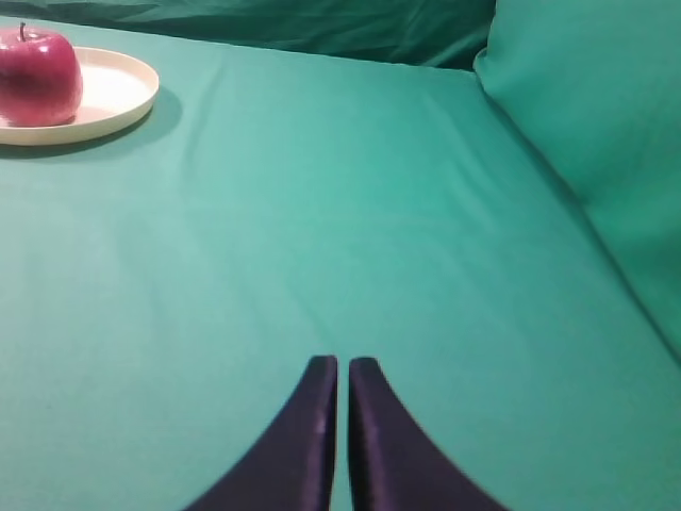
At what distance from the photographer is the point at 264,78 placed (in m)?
0.588

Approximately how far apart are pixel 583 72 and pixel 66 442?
0.422 meters

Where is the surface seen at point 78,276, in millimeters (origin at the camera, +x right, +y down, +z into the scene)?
(-130, 1, 337)

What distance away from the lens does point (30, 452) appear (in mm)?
253

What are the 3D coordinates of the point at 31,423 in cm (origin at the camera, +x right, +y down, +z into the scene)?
(-12.0, 6.0, 26.4)

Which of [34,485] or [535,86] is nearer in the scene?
[34,485]

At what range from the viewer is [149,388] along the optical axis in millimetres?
287

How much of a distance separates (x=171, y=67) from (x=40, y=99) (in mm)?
164

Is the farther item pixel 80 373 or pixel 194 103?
pixel 194 103

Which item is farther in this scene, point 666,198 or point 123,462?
point 666,198

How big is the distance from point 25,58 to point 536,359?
1.220 ft

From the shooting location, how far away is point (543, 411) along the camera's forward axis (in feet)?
1.020

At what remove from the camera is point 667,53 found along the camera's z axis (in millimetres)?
400

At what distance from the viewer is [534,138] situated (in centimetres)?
54.5

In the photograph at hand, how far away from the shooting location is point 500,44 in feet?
2.042

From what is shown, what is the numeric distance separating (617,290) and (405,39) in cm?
46.4

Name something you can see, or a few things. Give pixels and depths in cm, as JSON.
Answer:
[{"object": "plate", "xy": [120, 89], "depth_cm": 53.4}]

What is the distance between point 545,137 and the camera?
528 mm
